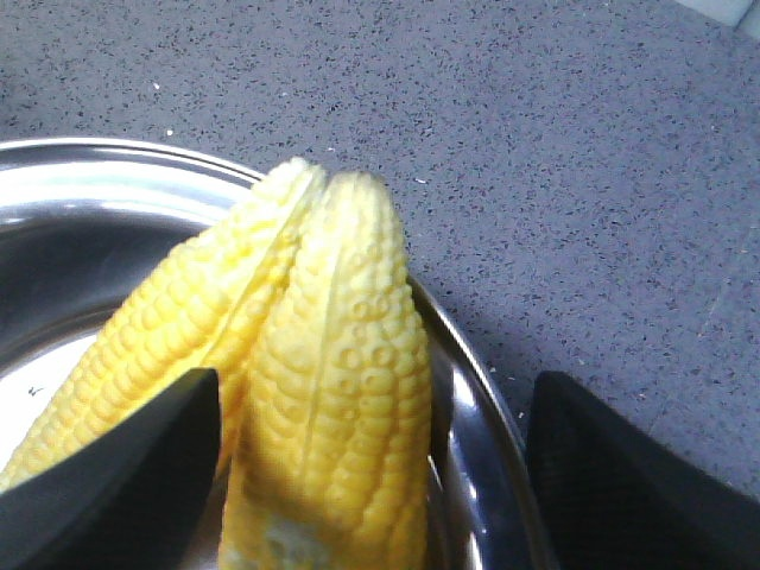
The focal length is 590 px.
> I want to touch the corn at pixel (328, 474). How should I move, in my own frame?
0.010 m to the left, 0.009 m down, 0.007 m back
